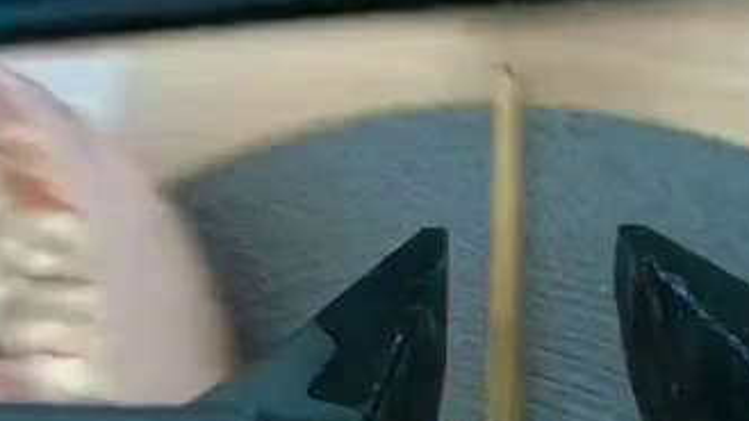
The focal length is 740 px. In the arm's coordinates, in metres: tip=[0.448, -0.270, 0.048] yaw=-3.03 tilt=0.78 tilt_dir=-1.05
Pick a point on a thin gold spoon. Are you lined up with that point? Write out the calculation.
Thin gold spoon: at (506, 256)
Where the gripper would land if it went straight down: (604, 297)
Error right in the image ~ -0.022 m
Error up in the image ~ 0.011 m
Image right, in the arm's axes = (cos(yaw), sin(yaw)) = (cos(-3.03), sin(-3.03)) = (-0.994, -0.111)
Image up, in the arm's axes = (-sin(yaw), cos(yaw)) = (0.111, -0.994)
Move = error right * image right + error up * image up = -0.022 * (-0.994, -0.111) + 0.011 * (0.111, -0.994) = (0.023, -0.008) m
Goal = tip + move = (0.448, -0.270) + (0.023, -0.008) = (0.471, -0.278) m
Distance to move = sqrt(0.023**2 + (-0.008)**2) = 0.024 m
Lined up (within 0.02 m)? 0.024 >= 0.02, so no
